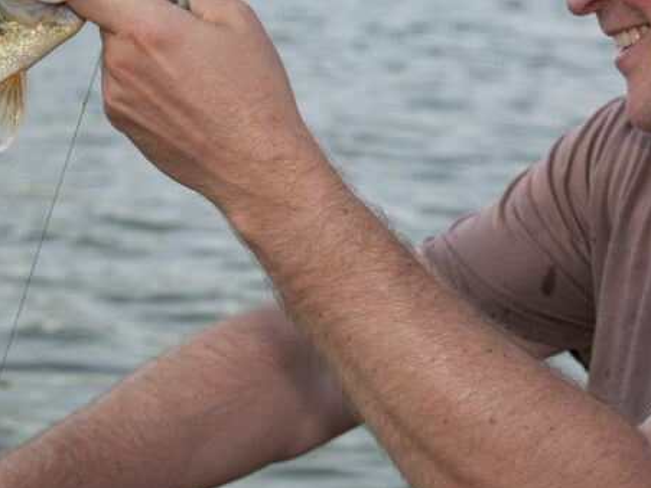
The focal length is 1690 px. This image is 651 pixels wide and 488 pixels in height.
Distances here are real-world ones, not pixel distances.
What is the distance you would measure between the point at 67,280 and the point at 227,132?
18.0ft

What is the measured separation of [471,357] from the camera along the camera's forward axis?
2.06 metres

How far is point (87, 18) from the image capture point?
2.16 metres

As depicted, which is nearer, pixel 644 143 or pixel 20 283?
pixel 644 143

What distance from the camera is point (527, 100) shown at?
1243 cm

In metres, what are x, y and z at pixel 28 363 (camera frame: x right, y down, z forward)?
(-1.14, 0.45, 6.49)

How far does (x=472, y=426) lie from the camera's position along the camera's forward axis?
6.68 feet

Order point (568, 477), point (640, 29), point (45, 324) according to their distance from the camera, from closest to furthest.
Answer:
point (568, 477)
point (640, 29)
point (45, 324)

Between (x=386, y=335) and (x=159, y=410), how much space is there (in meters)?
1.02

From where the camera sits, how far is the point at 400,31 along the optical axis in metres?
15.2

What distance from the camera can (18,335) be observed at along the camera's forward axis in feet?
22.1

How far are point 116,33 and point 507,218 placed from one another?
1248 millimetres

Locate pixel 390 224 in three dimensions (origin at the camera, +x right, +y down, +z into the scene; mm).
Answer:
(87, -26, 2266)

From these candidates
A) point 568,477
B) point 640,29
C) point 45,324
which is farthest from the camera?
point 45,324

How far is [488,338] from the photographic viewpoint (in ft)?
6.82

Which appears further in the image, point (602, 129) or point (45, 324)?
point (45, 324)

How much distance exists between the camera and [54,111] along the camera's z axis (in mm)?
10954

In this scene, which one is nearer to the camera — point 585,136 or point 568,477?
point 568,477

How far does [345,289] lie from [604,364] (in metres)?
0.90

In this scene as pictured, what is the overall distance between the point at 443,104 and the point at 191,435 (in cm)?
917

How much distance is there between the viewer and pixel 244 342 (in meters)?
3.07

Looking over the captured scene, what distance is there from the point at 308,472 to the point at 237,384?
2.78 m

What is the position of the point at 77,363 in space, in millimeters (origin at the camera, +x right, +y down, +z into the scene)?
(-956, 457, 6523)
